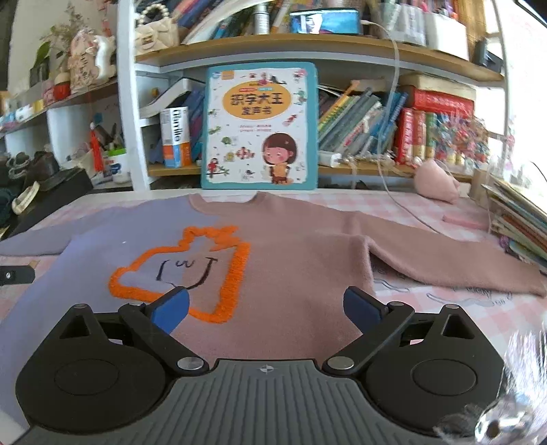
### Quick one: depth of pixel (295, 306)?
roughly 20.9 cm

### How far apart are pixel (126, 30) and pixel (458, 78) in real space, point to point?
roughly 84.5 cm

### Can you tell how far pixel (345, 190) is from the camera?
roughly 50.1 cm

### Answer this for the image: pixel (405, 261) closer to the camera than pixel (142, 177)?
yes

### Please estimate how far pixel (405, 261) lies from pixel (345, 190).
roughly 26.9 cm

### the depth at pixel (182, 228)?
roughly 35.7 cm

